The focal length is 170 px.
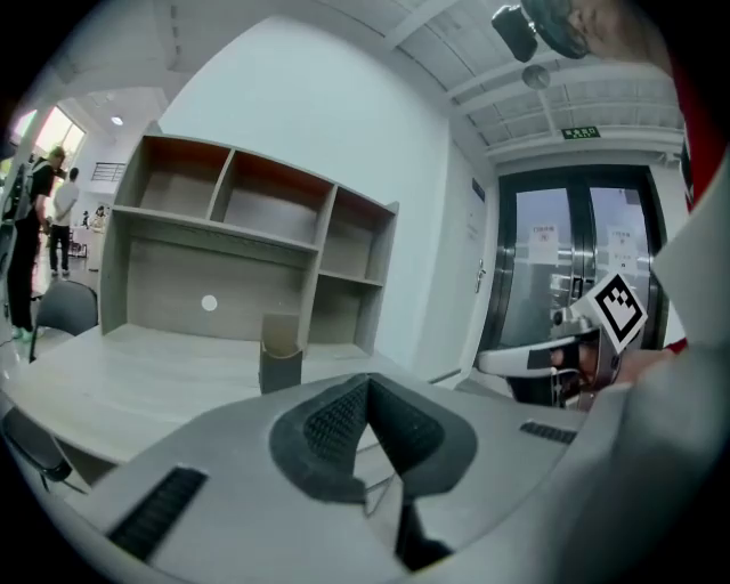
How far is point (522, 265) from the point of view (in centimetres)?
152.4

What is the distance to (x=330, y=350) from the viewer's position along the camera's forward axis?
1.956 feet

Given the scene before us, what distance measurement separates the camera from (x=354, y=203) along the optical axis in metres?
0.58

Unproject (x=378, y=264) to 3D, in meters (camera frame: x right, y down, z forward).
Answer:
(0.048, -0.105, 0.654)

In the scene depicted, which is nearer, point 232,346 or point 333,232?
point 232,346

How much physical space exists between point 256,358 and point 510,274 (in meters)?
2.32

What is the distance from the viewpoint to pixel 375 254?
674 mm

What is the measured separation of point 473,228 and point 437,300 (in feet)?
2.65

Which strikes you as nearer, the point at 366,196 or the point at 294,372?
the point at 294,372

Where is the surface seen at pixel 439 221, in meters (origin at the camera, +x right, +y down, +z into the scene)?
(0.439, -0.413, 0.933)

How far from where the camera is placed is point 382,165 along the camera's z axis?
2.256 feet

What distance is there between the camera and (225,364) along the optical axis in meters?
0.34

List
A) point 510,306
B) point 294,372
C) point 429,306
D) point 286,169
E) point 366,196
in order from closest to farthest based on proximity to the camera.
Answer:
point 294,372
point 286,169
point 366,196
point 429,306
point 510,306

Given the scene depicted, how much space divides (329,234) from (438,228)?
2.203 ft

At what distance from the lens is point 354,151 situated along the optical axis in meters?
0.60

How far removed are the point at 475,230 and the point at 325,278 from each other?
141.2 cm

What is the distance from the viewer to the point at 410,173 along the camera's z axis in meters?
0.78

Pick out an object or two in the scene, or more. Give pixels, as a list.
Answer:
- box (280, 355)
